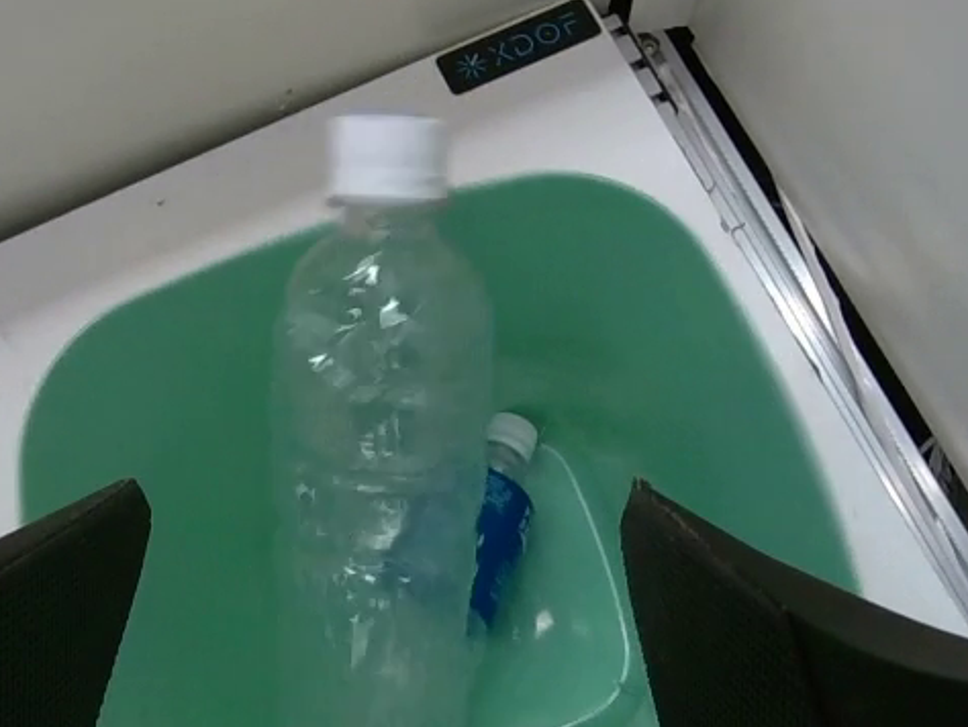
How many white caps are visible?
There are two white caps.
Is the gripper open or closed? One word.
Open
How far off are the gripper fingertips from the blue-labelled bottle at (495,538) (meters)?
approx. 0.251 m
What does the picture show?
A clear plastic bottle with a white cap is seen close up between two dark gripper fingers, above a green bin holding another bottle with a blue label, on a white surface.
